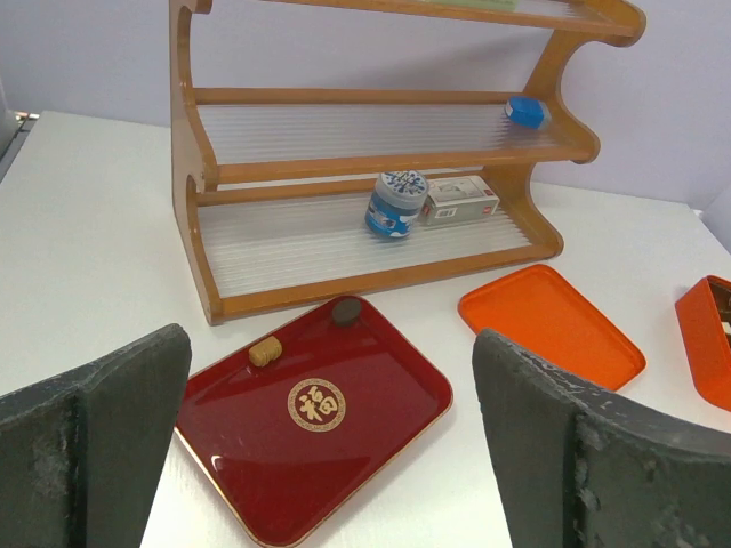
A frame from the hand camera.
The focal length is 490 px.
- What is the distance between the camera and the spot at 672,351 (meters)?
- That's 0.655 m.
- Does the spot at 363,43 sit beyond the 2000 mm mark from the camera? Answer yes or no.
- no
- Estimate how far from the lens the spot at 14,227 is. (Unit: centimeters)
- Its depth is about 51.5 cm.
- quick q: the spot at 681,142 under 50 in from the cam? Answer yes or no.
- yes
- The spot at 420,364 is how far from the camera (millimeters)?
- About 521 mm.
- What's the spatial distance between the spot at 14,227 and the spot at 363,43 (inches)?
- roughly 18.6 in
